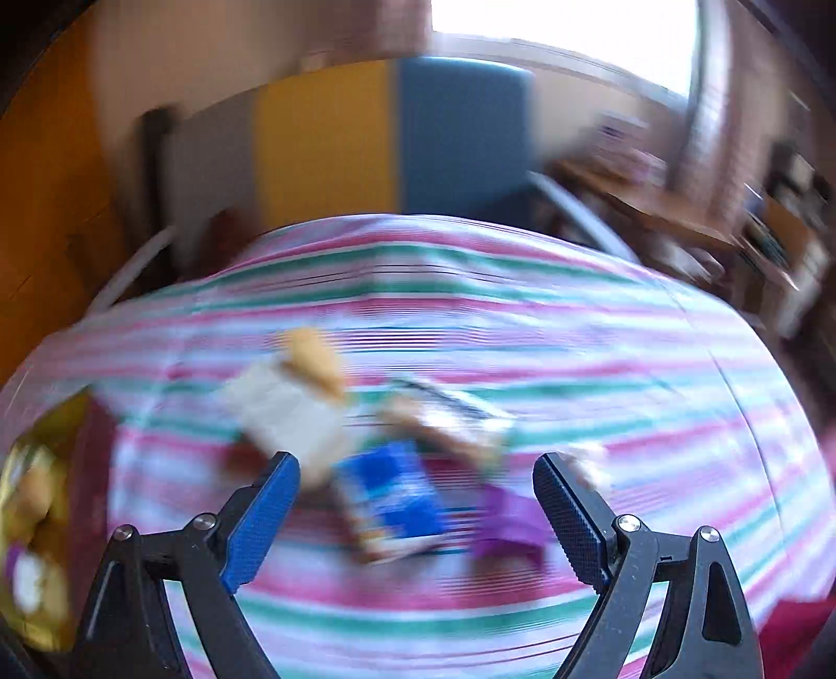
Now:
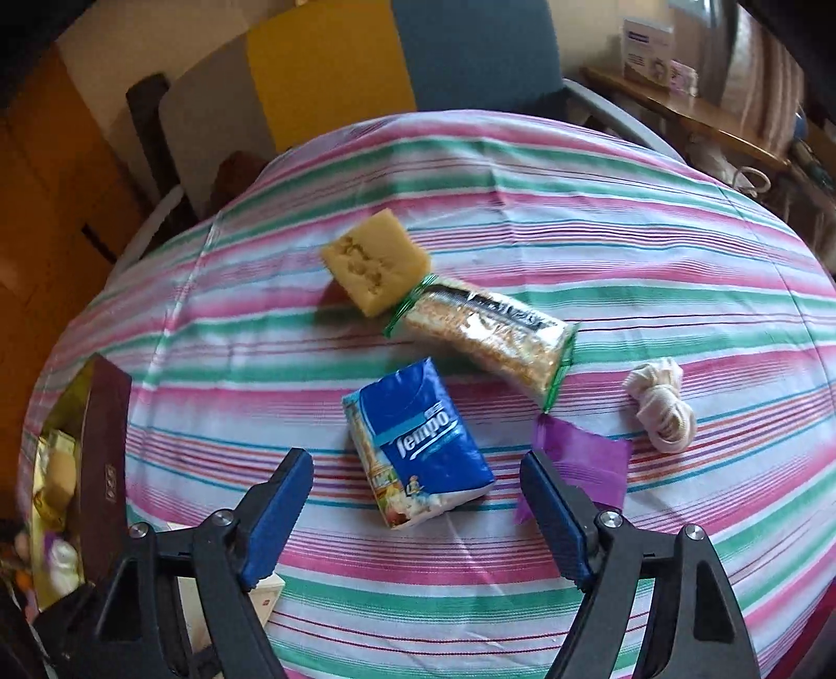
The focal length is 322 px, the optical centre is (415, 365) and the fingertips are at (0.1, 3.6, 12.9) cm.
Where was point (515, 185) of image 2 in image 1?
[478, 293]
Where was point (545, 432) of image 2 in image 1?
[488, 497]
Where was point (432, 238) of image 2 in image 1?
[404, 337]
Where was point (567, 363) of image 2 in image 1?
[507, 446]
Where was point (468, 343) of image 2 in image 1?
[427, 429]
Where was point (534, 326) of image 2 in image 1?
[482, 418]
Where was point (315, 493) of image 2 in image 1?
[298, 539]
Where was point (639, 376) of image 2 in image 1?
[565, 455]
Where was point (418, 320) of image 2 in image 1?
[390, 409]
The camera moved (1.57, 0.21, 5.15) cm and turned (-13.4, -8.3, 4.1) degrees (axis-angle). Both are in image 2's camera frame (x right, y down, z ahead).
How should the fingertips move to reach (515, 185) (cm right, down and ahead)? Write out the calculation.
In image 1: (478, 293)
Lens distortion: too large to triangulate
Estimated depth ~ 25.0 cm
Right of the camera ~ 9.1 cm
Down from the camera ~ -16.4 cm
From the fingertips = (right, down, depth) - fingertips = (9.1, -16.4, 25.0) - (0.1, 3.6, 12.9) = (9.0, -20.0, 12.1) cm
Between the fingers? no
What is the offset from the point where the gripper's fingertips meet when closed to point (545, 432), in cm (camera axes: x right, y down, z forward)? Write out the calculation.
In image 1: (488, 497)
Lens distortion: too large to triangulate
Estimated depth ~ 13.9 cm
Right of the camera ~ 6.1 cm
Down from the camera ~ 3.1 cm
From the fingertips = (right, down, depth) - fingertips = (6.1, 3.1, 13.9) - (0.1, 3.6, 12.9) = (6.0, -0.5, 1.0) cm
Between the fingers? no
